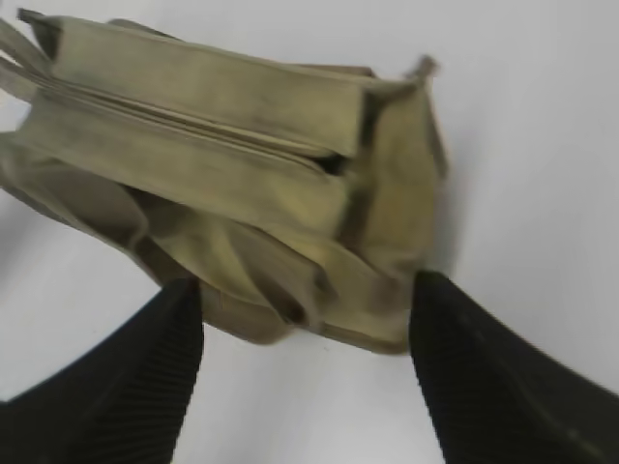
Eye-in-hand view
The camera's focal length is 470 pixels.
Prompt: Find how much deeper the spot at [520, 163] is than the spot at [25, 139] in this image. Measure in inches. Answer in a sentence.
Response: Measured from the camera, the spot at [520, 163] sits behind the spot at [25, 139] by 2.8 inches.

Prompt: From the camera's point of view, is the bag at pixel [214, 164] more than 5.8 inches away? (Y/N)
Response: Y

Prompt: Find the distance between the spot at [518, 313] and the camera. Measure in inches. Answer in a sentence.
Response: The estimated depth of the spot at [518, 313] from the camera is 12.5 inches.

Prompt: Estimate the distance from the camera to the spot at [41, 99]. Measure in inches. Answer in a sentence.
Response: The spot at [41, 99] has a depth from the camera of 11.2 inches.

Prompt: So how far away from us is the spot at [311, 42] in this picture? Measure in inches. Answer in a sentence.
Response: The spot at [311, 42] has a depth from the camera of 17.5 inches.

